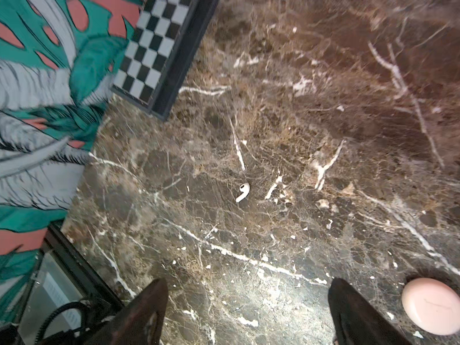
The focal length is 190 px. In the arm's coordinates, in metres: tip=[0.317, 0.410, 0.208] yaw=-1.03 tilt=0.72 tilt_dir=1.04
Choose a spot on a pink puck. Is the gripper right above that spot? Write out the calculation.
Pink puck: pixel (433, 305)
Where the gripper would land: (297, 237)
Offset right in the image ≈ 0.135 m
Offset up in the image ≈ -0.055 m
Image right, in the arm's axes = (cos(yaw), sin(yaw)) = (cos(-1.03), sin(-1.03)) = (0.515, -0.857)
Image up, in the arm's axes = (-sin(yaw), cos(yaw)) = (0.857, 0.515)
Move = offset right × image right + offset up × image up = 0.135 × (0.515, -0.857) + (-0.055) × (0.857, 0.515) = (0.022, -0.144) m
Target = tip + move = (0.317, 0.410) + (0.022, -0.144) = (0.339, 0.266) m
Distance to move = √(0.022² + (-0.144)²) = 0.146 m
Lined up (within 0.02 m)? 0.146 ≥ 0.02, so no
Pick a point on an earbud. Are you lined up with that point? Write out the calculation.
Earbud: pixel (243, 192)
Where the gripper would land: (297, 237)
Offset right in the image ≈ -0.078 m
Offset up in the image ≈ 0.061 m
Image right, in the arm's axes = (cos(yaw), sin(yaw)) = (cos(-1.03), sin(-1.03)) = (0.515, -0.857)
Image up, in the arm's axes = (-sin(yaw), cos(yaw)) = (0.857, 0.515)
Move = offset right × image right + offset up × image up = -0.078 × (0.515, -0.857) + 0.061 × (0.857, 0.515) = (0.012, 0.098) m
Target = tip + move = (0.317, 0.410) + (0.012, 0.098) = (0.329, 0.508) m
Distance to move = √(0.012² + 0.098²) = 0.099 m
Lined up (within 0.02 m)? 0.099 ≥ 0.02, so no
